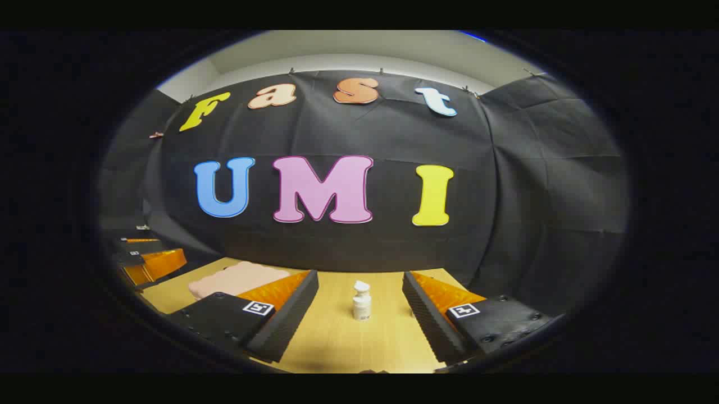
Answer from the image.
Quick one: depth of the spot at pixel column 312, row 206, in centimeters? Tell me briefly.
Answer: Maybe 62.4 centimetres.
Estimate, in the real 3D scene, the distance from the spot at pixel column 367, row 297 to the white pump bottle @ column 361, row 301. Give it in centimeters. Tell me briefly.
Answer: I'd say 1.7 centimetres.
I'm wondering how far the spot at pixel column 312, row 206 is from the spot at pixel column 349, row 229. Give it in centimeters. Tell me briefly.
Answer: I'd say 16.5 centimetres.
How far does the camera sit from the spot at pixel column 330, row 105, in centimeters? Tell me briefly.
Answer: It's about 62.4 centimetres away.
